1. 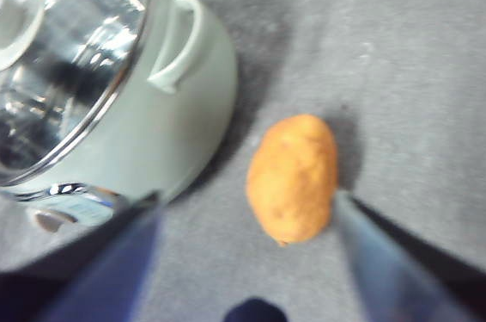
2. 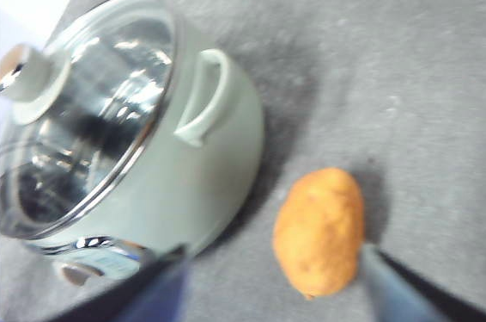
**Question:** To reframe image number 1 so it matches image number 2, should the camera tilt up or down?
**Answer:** Up.

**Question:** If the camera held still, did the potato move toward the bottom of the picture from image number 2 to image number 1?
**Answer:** No.

